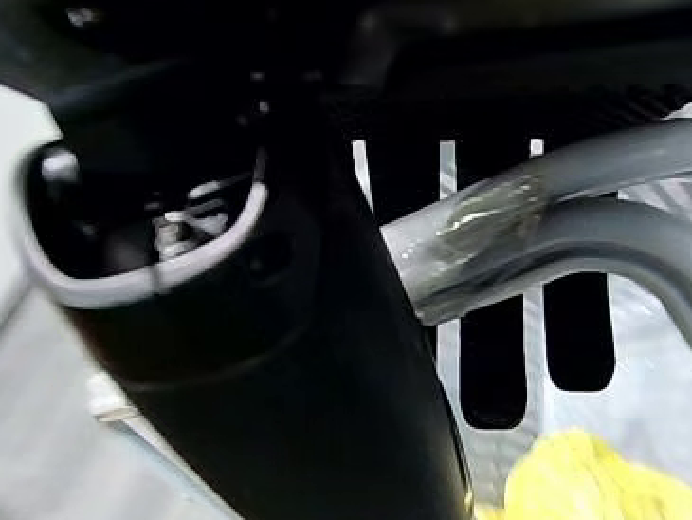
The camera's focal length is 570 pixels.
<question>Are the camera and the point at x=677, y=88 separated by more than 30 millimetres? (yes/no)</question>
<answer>yes</answer>
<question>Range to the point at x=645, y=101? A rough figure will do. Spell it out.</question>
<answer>sixty-six millimetres</answer>
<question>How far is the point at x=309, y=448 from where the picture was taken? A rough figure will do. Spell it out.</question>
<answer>sixty-six millimetres</answer>
